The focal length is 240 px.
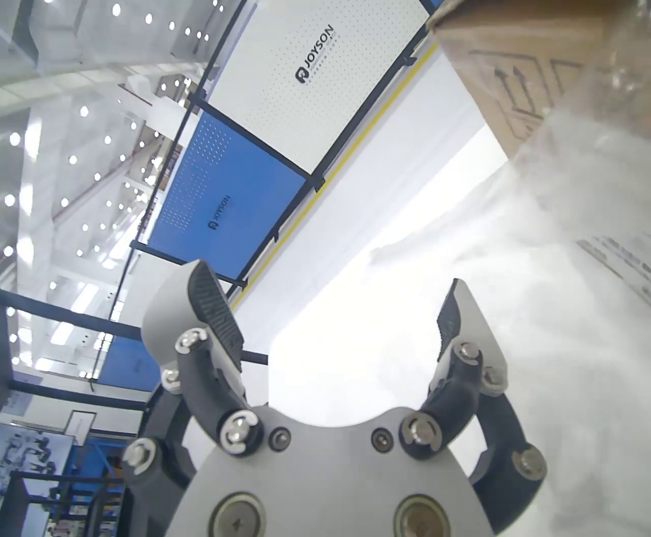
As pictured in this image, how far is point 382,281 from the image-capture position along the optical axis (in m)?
0.288

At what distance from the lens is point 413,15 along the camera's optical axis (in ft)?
5.298

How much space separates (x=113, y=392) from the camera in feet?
9.796

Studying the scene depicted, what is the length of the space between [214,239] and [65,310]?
2115 mm

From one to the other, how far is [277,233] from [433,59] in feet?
6.237

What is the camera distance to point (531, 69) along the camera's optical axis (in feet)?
0.217

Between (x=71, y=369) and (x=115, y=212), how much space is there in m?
2.601

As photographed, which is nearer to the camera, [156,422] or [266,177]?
[156,422]

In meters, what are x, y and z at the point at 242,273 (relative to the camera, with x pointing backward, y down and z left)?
(-2.657, 0.050, 0.977)

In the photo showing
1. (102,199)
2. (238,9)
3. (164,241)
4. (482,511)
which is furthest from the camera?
(102,199)

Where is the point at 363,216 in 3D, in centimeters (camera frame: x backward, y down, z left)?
(-153.0, -33.0, -20.5)

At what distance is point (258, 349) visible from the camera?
6.271ft

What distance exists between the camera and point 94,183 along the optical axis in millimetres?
4082

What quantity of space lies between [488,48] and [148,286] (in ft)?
10.223

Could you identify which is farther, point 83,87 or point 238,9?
point 83,87

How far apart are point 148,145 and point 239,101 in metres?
3.723

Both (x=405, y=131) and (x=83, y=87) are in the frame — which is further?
(x=83, y=87)

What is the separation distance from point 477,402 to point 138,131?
581.8 centimetres

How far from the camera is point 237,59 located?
1592 mm

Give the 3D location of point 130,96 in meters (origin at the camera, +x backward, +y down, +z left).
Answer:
(-3.720, -2.828, 3.308)

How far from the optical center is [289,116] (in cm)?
187.7

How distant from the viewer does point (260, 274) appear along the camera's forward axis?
8.324ft

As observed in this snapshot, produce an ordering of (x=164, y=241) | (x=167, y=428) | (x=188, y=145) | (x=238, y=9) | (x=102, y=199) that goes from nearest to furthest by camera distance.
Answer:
(x=167, y=428) < (x=238, y=9) < (x=188, y=145) < (x=164, y=241) < (x=102, y=199)
